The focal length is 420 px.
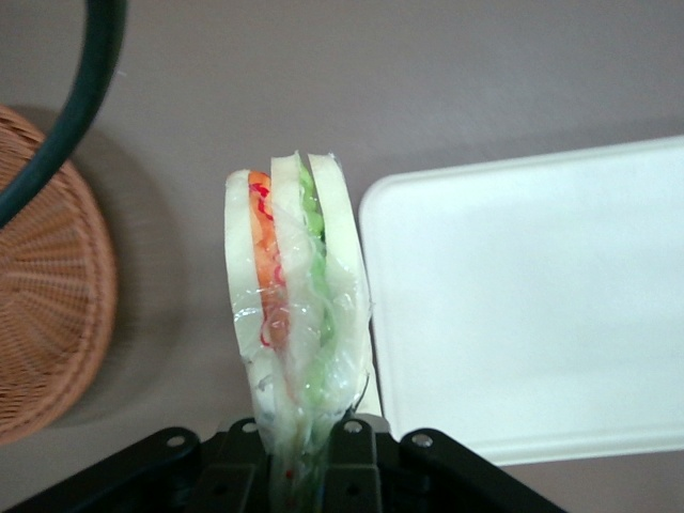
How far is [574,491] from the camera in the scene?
14.94 inches

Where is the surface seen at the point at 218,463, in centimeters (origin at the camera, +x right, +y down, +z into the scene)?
(-2.9, 4.7, 9.6)

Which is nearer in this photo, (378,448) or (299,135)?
(378,448)

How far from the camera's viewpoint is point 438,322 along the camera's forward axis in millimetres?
364

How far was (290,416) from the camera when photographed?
0.115 meters

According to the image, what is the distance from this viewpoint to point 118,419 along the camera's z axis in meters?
0.391

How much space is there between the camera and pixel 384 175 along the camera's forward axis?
1.163ft

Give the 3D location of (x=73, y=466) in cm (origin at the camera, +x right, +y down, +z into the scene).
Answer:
(-26.3, 19.8, 39.9)

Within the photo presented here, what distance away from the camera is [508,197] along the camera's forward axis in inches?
13.75

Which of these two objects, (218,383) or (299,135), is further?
(218,383)

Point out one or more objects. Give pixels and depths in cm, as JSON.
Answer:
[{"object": "sandwich", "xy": [294, 310], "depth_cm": 12.3}, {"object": "basket", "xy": [48, 310], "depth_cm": 36.6}, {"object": "tray", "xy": [534, 300], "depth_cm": 35.8}]

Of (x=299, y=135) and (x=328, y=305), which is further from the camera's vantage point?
(x=299, y=135)

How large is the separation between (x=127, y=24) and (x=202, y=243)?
0.195 meters

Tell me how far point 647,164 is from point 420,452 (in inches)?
14.02

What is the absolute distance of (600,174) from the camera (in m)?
0.344

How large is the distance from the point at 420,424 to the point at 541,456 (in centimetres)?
11.4

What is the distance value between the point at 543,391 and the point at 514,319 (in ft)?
0.236

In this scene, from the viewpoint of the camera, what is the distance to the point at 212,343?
37.9cm
